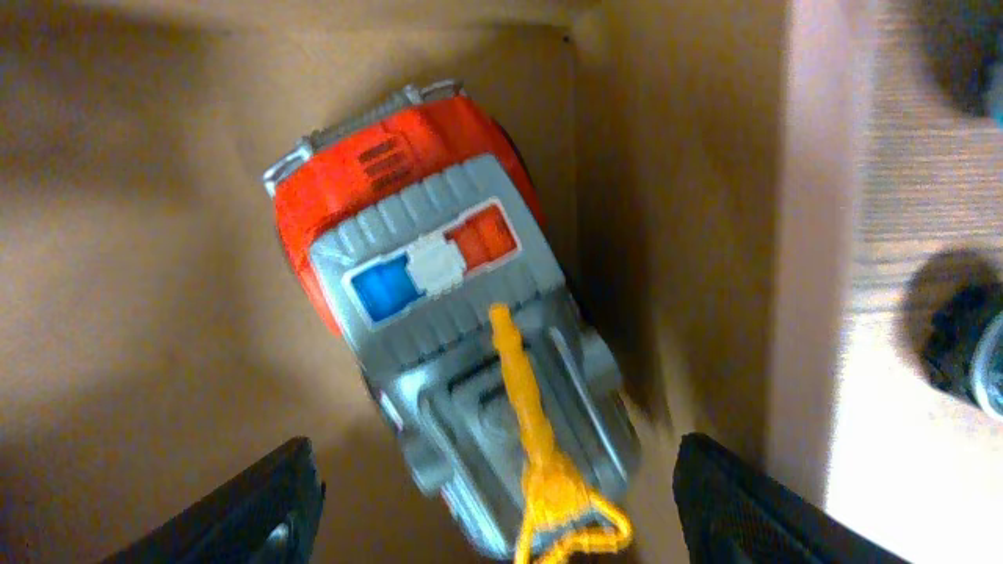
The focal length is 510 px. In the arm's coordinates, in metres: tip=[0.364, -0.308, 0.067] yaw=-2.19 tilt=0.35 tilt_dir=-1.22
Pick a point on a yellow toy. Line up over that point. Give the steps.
Yellow toy: at (558, 494)
Where the gripper would land: (498, 462)
Gap right in the image ≈ 0.009 m
Gap up in the image ≈ -0.004 m
Image right, in the arm's axes = (cos(yaw), sin(yaw)) = (cos(-2.19), sin(-2.19)) = (-0.580, -0.814)
Image up, in the arm's axes = (-sin(yaw), cos(yaw)) = (0.814, -0.580)
Move = gap right × image right + gap up × image up = 0.009 × (-0.580, -0.814) + (-0.004) × (0.814, -0.580) = (-0.008, -0.005) m
Goal = tip + move = (0.364, -0.308) + (-0.008, -0.005) = (0.356, -0.313) m
Distance to move = √((-0.008)² + (-0.005)²) = 0.009 m
Lined up before moving (within 0.02 m)? 0.009 < 0.02, so yes
